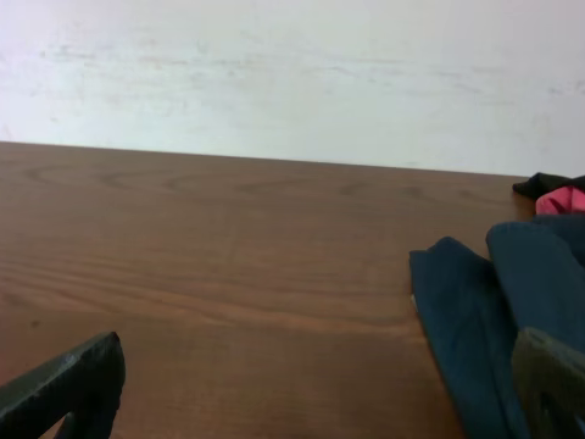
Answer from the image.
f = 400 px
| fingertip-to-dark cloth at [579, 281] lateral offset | Right by 196mm |
